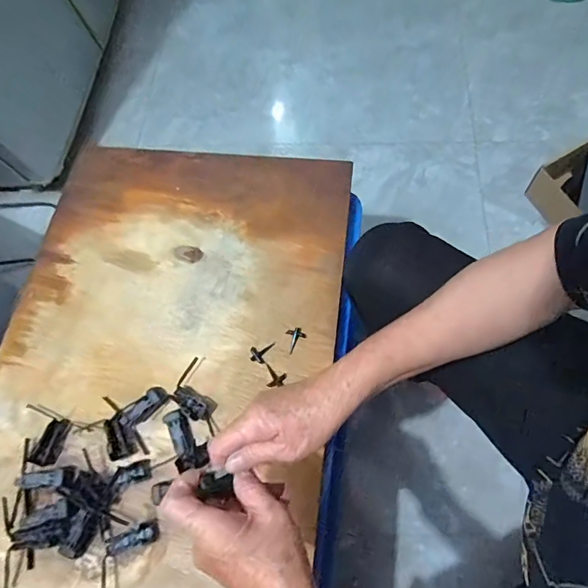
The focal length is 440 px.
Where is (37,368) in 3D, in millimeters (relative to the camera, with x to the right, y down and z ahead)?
(-291, 84, 566)

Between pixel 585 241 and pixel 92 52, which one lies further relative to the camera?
pixel 92 52

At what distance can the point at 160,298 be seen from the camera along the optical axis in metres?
0.58

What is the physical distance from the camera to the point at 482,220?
0.87m

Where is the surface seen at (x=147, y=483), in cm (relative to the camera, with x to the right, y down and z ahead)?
(-14.9, 19.8, 50.3)

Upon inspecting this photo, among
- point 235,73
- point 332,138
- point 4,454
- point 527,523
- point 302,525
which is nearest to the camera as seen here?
point 527,523

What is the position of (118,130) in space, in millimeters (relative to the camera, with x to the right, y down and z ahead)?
(-398, -385, 1071)

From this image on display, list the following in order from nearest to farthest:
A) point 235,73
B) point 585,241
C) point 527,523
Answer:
point 585,241 → point 527,523 → point 235,73

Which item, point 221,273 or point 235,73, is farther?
point 235,73

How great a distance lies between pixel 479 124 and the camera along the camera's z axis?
0.95 meters

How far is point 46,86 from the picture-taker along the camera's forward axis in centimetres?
100.5

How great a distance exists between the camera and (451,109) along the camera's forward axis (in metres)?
0.98

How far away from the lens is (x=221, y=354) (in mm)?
542

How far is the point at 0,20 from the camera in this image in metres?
0.91

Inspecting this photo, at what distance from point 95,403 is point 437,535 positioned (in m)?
0.56

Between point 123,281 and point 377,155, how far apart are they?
64.0 centimetres

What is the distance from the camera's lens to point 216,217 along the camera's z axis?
0.61 metres

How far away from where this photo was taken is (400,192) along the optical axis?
0.94 m

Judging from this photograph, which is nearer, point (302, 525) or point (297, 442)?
point (297, 442)

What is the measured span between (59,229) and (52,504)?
13.12 inches

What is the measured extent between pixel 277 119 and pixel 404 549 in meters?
0.90

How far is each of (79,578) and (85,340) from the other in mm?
244

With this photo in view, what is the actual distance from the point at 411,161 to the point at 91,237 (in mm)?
671
